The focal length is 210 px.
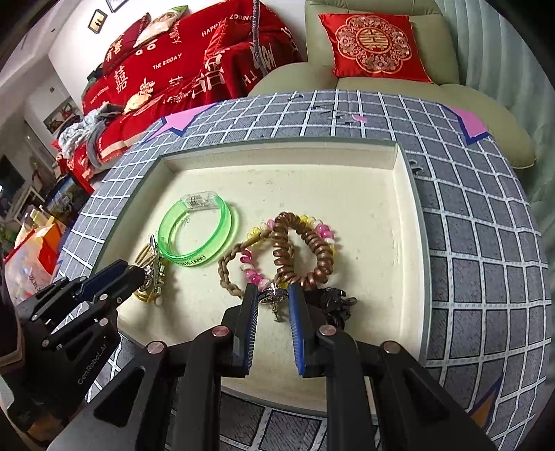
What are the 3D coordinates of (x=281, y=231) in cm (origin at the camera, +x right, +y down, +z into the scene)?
(0.7, -0.4, 15.4)

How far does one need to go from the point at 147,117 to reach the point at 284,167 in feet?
3.790

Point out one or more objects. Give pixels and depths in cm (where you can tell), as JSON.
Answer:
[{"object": "cream tray", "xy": [406, 194], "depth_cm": 14.7}, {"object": "small silver charm", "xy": [272, 296], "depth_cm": 13.7}, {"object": "brown coil hair tie", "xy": [315, 249]}, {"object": "braided beaded bracelet", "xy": [229, 274]}, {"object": "green bangle", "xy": [173, 222]}]

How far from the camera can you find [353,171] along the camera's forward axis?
7.67 inches

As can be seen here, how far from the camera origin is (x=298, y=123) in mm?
265

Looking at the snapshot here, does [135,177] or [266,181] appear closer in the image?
[266,181]

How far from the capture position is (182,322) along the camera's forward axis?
0.154 metres

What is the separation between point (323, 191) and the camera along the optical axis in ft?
0.624

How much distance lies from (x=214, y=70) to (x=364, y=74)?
571mm

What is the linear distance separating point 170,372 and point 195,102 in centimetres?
98.3

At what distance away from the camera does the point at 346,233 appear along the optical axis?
163 millimetres

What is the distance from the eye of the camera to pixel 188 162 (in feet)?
0.824

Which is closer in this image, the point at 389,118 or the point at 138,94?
the point at 389,118

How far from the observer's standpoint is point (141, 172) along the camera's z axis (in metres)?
0.314

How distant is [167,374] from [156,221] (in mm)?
206

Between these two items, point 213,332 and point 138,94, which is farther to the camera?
point 138,94

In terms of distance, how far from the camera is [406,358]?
0.185ft

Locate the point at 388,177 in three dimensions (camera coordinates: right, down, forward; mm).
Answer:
(115, -60, 182)
